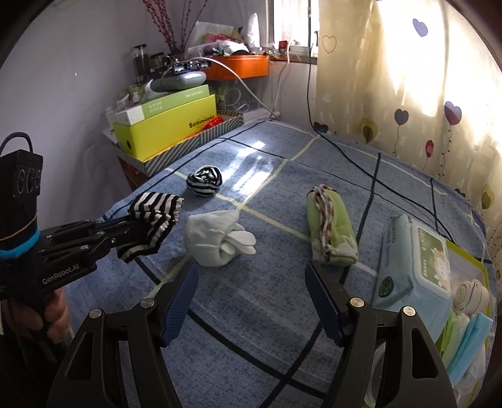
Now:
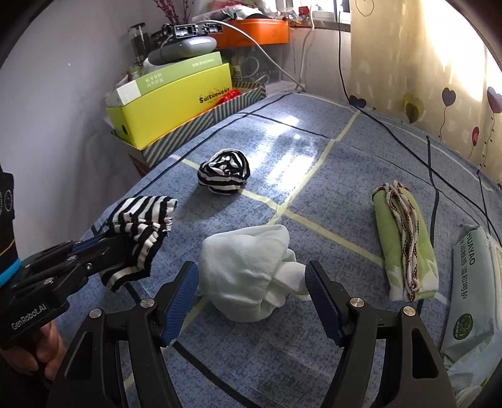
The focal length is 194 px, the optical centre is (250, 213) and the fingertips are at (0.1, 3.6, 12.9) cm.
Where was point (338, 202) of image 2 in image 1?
[281, 202]
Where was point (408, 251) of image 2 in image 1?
[323, 227]
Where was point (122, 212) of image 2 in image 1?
[141, 203]
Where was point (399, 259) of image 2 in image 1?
[318, 234]
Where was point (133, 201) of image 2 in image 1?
[148, 195]
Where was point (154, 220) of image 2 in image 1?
[166, 212]
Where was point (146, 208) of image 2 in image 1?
[159, 203]
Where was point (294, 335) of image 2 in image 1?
[243, 280]
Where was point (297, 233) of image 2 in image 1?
[249, 220]
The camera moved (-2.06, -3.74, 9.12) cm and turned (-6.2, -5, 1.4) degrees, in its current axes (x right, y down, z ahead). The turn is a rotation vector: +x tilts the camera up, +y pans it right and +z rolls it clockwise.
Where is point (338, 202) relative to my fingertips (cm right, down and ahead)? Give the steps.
Match in image 1: (281, 202)
Lens distortion: too large to triangulate
Depth by eye ≈ 18.6 cm
Right of the camera ≈ 9.1 cm
Down from the camera ≈ -1.1 cm
Offset = (right, down, depth) - fingertips = (9.1, -1.1, 18.6) - (0.1, 3.6, 12.9) = (9.0, -4.7, 5.7) cm
Is that point where the fingertips would close? no
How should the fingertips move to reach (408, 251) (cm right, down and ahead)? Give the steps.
Match in image 1: (323, 227)
Lens distortion: too large to triangulate
Depth by eye ≈ 10.9 cm
Right of the camera ≈ 12.1 cm
Down from the camera ≈ 2.9 cm
Offset = (right, down, depth) - fingertips = (12.1, 2.9, 10.9) - (0.1, 3.6, 12.9) = (12.0, -0.7, -2.0) cm
Is that point where the fingertips would close? no
